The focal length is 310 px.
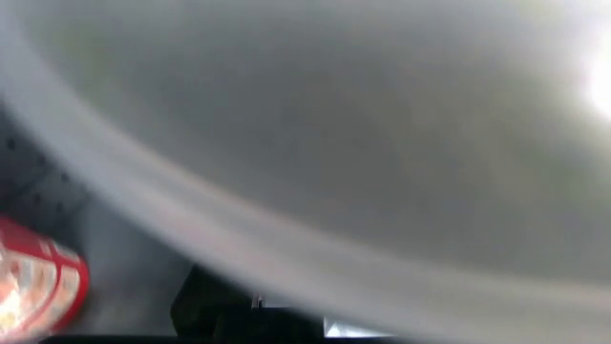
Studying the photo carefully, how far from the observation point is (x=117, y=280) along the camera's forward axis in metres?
0.240

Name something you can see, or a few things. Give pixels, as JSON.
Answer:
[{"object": "red-white cup", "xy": [38, 287]}]
